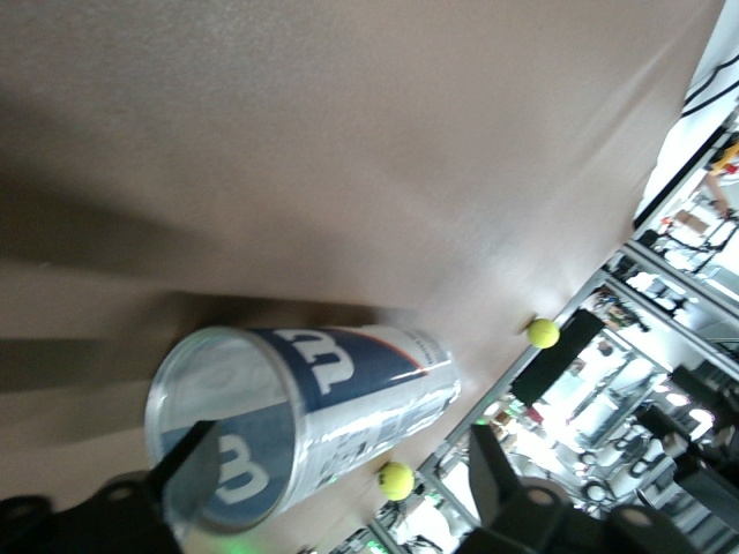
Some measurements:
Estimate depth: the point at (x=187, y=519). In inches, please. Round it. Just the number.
5

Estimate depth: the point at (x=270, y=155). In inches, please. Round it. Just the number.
6

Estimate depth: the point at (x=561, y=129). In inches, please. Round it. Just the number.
13

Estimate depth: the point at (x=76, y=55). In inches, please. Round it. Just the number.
4

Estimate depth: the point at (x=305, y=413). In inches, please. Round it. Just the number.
6

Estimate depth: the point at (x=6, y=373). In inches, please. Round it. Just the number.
5

